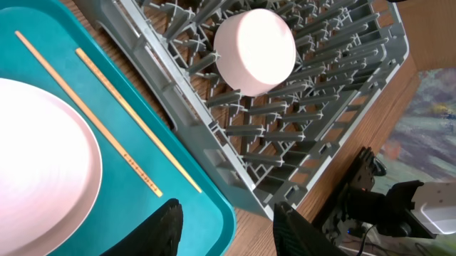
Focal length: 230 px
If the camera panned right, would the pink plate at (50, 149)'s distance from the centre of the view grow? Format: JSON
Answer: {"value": "yes"}
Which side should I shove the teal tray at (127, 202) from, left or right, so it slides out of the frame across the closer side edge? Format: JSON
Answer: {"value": "right"}
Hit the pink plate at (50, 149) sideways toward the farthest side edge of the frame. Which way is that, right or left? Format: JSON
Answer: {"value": "right"}
